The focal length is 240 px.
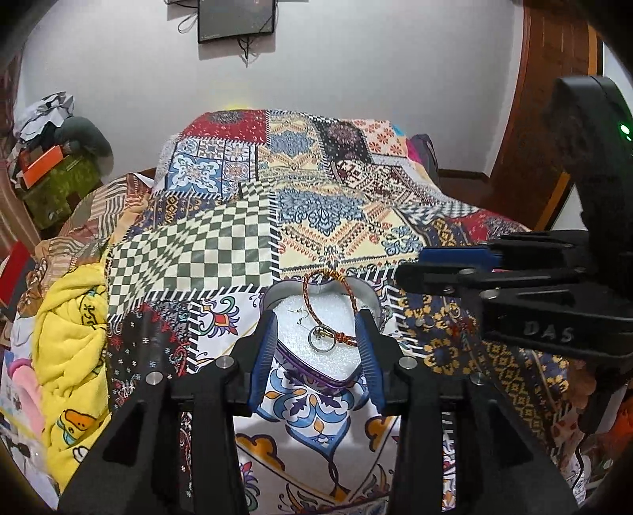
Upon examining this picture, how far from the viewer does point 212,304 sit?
212 millimetres

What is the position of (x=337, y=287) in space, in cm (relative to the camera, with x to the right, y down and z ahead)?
(1.8, 3.0, 22.1)

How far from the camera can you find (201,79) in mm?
952

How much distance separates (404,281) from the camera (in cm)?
13.5

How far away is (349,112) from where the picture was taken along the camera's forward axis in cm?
129.8

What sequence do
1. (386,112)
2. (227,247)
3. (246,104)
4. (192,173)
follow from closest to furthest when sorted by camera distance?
1. (227,247)
2. (192,173)
3. (246,104)
4. (386,112)

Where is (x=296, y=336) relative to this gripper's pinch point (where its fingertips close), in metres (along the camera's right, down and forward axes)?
(-0.016, 0.028, 0.050)

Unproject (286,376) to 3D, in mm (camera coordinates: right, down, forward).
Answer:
(-25, 98, 179)

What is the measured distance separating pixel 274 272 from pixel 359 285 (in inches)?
3.48

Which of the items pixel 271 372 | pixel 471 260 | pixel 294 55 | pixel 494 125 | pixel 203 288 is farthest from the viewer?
pixel 494 125

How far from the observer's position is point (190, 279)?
22.4 centimetres

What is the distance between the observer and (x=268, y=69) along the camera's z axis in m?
1.015

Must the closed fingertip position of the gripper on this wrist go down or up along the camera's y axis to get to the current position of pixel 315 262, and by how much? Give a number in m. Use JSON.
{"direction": "up", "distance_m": 0.027}

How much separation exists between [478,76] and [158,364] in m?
2.176

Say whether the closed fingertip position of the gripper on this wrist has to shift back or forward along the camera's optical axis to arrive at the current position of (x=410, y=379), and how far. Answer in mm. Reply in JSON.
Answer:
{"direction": "back", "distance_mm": 62}

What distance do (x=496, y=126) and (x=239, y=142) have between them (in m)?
2.132

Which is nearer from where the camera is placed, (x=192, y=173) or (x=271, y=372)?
(x=271, y=372)

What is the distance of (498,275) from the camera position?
8.6 centimetres

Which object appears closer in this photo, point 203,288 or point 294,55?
point 203,288

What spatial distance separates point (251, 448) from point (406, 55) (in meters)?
1.735

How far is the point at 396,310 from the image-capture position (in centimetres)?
23.5

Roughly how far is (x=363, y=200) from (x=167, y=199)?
365mm

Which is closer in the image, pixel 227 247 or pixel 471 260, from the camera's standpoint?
pixel 471 260

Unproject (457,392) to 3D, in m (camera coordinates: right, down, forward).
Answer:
(0.047, 0.046, 0.062)

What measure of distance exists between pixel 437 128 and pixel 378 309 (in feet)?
5.866

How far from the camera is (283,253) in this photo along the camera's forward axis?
257 mm

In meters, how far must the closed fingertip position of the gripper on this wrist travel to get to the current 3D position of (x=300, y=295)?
0.086
